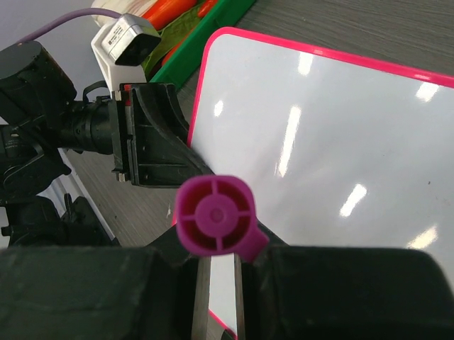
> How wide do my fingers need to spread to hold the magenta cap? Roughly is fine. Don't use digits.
Eighteen millimetres
